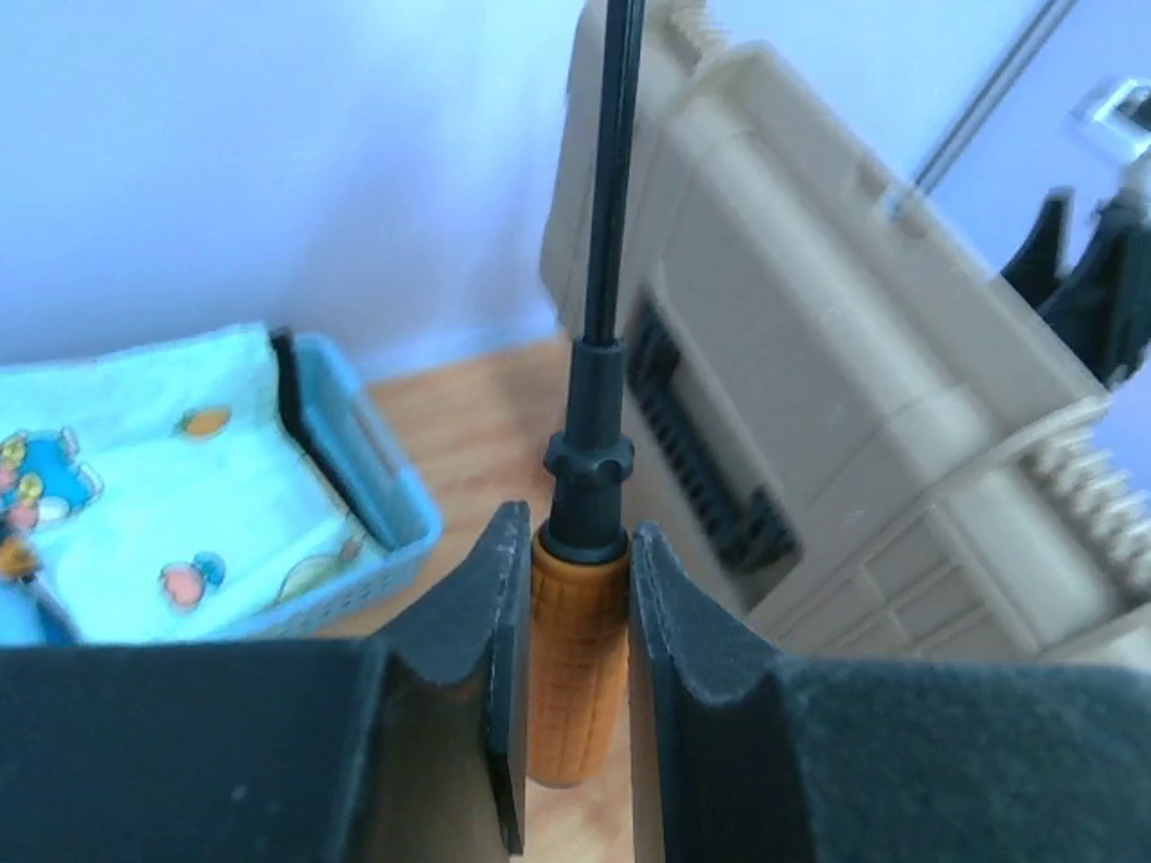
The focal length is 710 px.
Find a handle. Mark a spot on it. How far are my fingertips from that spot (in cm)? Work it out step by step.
Where the fingertips would meet: at (583, 525), depth ≈ 14.9 cm
Handle: at (749, 534), depth ≈ 33.6 cm
Forward = object depth − fingertip depth = 33.6 − 14.9 = 18.7 cm
Right of the fingertips ≈ 7.8 cm
Down from the fingertips ≈ 2.8 cm
Total distance = √(forward² + right² + down²) = √(18.7² + 7.8² + 2.8²) = 20.5 cm
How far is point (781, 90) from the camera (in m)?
0.293
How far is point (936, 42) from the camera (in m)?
0.771
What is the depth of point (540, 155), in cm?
58.9
